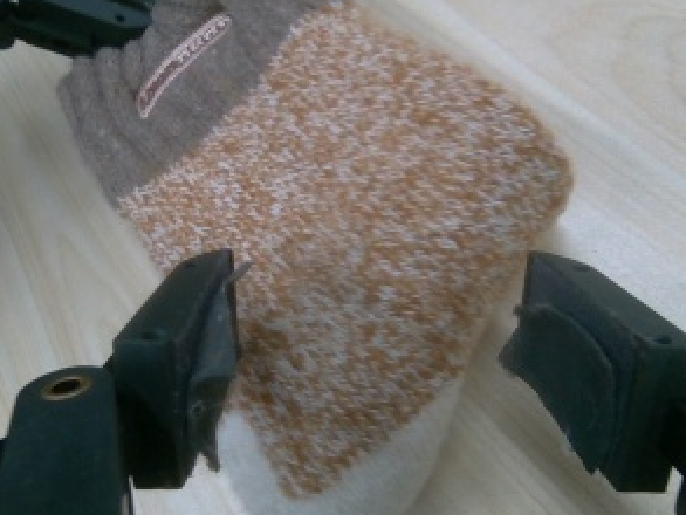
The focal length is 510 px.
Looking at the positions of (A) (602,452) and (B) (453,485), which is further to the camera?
(B) (453,485)

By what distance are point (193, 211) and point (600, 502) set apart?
120 millimetres

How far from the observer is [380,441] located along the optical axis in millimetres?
112

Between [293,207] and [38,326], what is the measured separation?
132mm

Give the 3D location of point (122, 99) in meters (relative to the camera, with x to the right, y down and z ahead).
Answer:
(-0.072, -0.052, 0.163)

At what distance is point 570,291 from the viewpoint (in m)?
0.081

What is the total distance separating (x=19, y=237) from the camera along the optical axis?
0.221 meters

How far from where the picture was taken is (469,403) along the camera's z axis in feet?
0.436

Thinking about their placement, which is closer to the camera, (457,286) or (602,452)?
(602,452)

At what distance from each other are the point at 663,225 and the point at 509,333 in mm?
48

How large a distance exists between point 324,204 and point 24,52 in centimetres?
24.5

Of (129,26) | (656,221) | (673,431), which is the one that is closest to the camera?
(673,431)

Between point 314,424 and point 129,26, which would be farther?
point 129,26

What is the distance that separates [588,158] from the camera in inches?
5.69

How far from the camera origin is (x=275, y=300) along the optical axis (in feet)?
0.368

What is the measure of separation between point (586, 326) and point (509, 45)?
0.401 feet

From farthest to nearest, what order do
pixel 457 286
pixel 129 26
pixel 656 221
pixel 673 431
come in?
pixel 129 26 > pixel 656 221 > pixel 457 286 > pixel 673 431

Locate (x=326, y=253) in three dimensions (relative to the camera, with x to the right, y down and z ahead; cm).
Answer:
(-0.4, -0.1, 12.5)

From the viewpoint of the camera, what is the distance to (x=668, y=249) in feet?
0.424

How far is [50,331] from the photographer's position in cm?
19.4

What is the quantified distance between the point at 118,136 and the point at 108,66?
0.028 m

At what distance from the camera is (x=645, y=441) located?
68 millimetres

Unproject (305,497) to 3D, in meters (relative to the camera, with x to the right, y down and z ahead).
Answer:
(-0.008, 0.053, 0.113)
